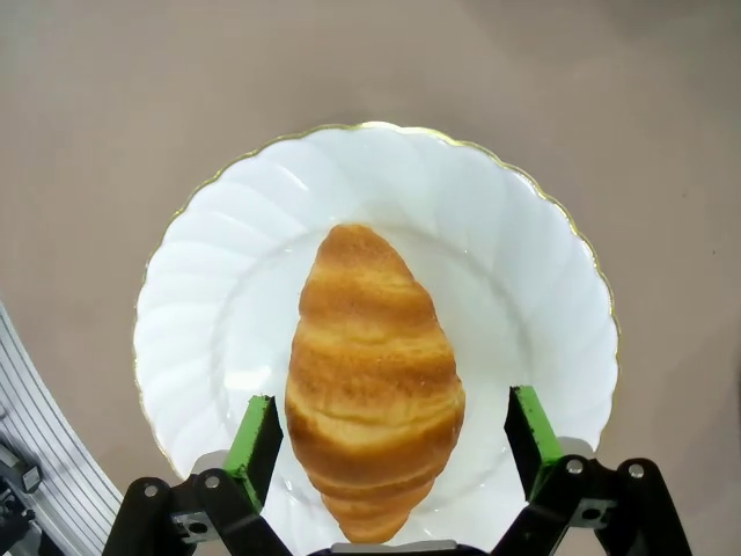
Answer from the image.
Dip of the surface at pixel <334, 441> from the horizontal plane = 14 deg
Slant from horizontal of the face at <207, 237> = 13 deg
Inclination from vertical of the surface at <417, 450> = 62 deg
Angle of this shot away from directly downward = 12 deg
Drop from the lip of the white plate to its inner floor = 1.1 centimeters
